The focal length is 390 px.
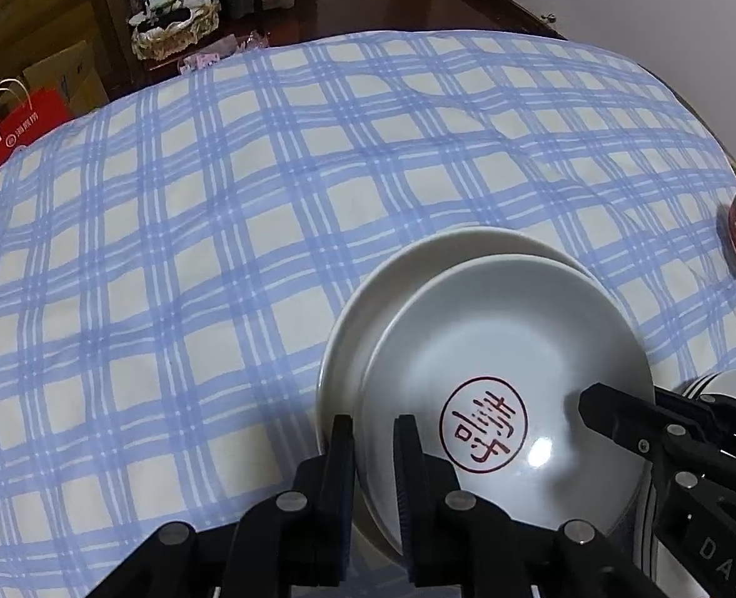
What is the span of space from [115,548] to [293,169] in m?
0.238

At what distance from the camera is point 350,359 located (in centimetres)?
13.0

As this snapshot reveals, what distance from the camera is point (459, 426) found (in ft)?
0.488

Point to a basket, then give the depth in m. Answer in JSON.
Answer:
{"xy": [174, 27], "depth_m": 0.750}

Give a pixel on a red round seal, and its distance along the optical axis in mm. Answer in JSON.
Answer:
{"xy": [484, 425], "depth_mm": 150}

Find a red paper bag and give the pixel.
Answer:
[27, 121]

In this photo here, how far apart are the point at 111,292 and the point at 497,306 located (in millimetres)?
213

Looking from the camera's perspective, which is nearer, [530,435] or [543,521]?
[543,521]

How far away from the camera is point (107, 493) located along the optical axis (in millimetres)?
144

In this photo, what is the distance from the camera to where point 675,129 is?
1.019 feet

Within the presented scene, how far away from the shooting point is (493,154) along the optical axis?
24.4 centimetres

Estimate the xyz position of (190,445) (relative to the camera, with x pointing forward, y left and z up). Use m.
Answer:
(0.161, 0.086, -0.069)

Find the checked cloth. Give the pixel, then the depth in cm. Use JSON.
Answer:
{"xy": [193, 271], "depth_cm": 20.4}

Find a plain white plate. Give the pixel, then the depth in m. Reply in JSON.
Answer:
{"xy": [374, 309], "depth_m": 0.132}

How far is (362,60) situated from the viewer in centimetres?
28.4

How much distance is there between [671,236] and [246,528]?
0.335 m

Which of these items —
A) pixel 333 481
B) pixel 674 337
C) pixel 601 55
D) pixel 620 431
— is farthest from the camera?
pixel 601 55

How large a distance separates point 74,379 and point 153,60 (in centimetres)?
107.0

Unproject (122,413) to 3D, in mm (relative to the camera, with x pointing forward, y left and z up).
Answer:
(164, 128, -56)

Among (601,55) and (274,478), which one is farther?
(601,55)

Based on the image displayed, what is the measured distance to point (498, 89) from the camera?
28.9 cm

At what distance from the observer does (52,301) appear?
18.6 cm
